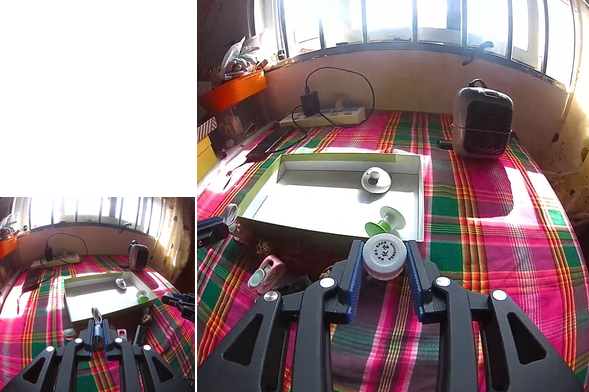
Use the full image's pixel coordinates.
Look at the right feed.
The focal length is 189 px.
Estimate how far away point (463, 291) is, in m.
0.070
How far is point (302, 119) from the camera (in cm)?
46.9
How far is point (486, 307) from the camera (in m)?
0.062
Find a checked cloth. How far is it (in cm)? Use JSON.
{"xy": [491, 239], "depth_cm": 19.9}
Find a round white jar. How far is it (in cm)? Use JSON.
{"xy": [384, 257], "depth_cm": 10.7}
